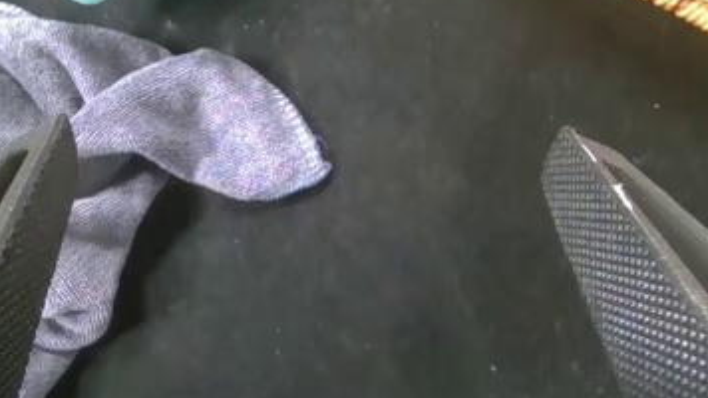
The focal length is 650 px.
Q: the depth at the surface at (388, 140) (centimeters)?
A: 24.6 centimetres
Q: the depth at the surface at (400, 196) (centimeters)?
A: 24.1 centimetres
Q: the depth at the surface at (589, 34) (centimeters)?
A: 24.0 centimetres
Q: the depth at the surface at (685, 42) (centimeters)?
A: 23.4 centimetres
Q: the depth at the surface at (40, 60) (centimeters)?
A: 23.3 centimetres
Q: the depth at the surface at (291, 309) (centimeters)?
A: 24.1 centimetres
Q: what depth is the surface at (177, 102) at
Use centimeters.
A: 23.7 centimetres
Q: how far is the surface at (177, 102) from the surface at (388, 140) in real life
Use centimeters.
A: 8.1 centimetres
